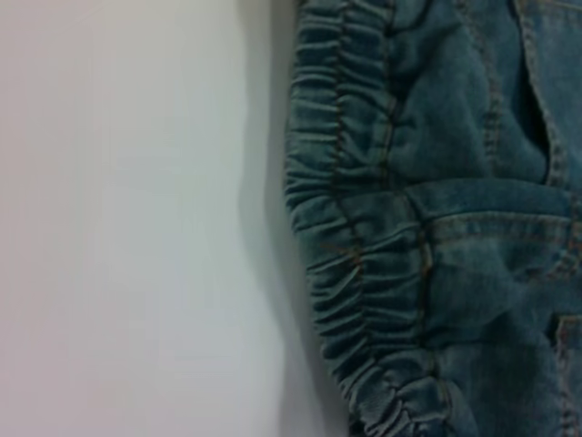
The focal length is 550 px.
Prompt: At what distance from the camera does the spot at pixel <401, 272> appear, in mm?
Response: roughly 208 mm

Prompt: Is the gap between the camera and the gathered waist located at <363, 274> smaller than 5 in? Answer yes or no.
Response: no

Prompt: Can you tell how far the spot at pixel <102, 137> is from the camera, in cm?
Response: roughly 17.4 cm

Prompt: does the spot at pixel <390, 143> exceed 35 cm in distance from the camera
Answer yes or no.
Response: no

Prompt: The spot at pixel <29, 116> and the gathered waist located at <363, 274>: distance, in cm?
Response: roughly 12.2 cm

